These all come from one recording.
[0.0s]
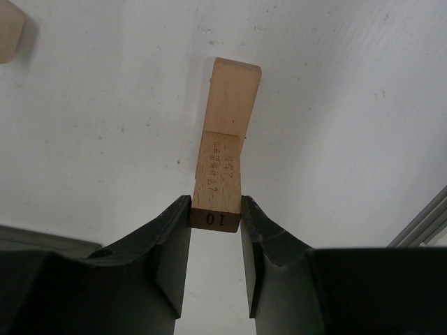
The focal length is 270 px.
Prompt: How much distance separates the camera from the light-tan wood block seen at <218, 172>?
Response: It's 5.9 in away.

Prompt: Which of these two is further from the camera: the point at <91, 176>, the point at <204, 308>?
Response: It would be the point at <204, 308>.

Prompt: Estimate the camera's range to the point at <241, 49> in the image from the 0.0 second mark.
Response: The camera is 6.7 in from the point at <241, 49> in the image from the 0.0 second mark.

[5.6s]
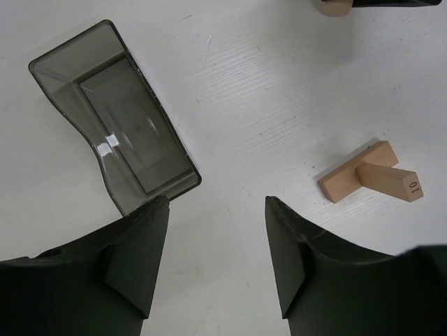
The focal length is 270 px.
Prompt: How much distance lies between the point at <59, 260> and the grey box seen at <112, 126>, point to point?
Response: Around 10.1 in.

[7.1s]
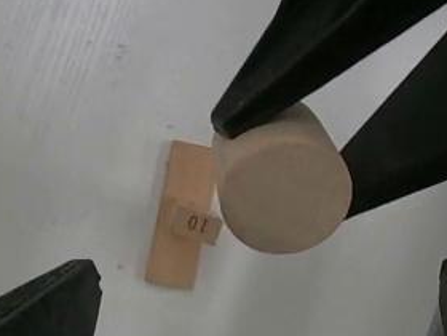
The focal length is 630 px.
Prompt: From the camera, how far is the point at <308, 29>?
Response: Its depth is about 5.3 in.

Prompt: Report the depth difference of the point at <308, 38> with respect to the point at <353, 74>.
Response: Around -11.1 in, I think.

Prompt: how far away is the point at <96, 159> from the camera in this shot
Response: 15.7 in or so.

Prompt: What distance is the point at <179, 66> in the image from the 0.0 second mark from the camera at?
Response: The depth is 7.0 in.

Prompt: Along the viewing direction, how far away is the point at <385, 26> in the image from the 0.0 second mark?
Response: 6.3 in from the camera.

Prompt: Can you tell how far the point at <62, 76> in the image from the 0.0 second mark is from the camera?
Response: 7.2 in, roughly.

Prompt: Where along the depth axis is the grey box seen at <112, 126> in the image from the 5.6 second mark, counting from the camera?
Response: The camera is 11.7 in from the grey box seen at <112, 126> in the image from the 5.6 second mark.

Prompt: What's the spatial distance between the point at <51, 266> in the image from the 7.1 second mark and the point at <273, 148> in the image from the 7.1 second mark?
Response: Best guess: 11.6 in.

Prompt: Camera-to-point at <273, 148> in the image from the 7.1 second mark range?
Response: 5.3 in or so.

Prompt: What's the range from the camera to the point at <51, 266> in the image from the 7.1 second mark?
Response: 15.6 in, roughly.

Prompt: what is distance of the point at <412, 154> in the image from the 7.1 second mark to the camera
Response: It's about 5.6 in away.

